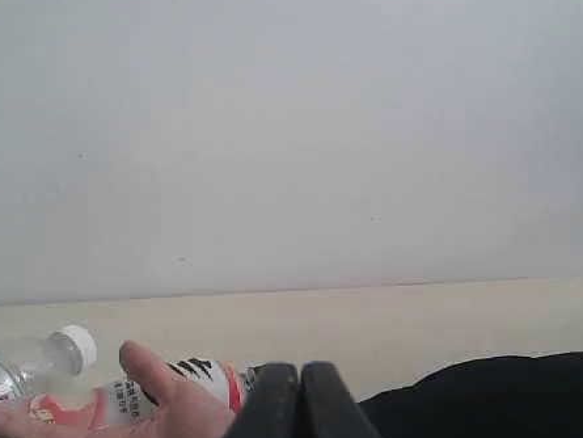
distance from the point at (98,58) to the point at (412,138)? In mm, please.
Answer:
Straight line: 301 millimetres.
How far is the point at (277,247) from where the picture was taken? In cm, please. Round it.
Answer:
About 67 centimetres from the camera.
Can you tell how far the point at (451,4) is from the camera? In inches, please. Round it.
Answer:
Estimated at 23 inches.
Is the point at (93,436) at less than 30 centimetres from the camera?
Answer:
No.
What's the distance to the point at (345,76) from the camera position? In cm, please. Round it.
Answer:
That's 61 centimetres.
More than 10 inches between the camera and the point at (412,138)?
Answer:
Yes.
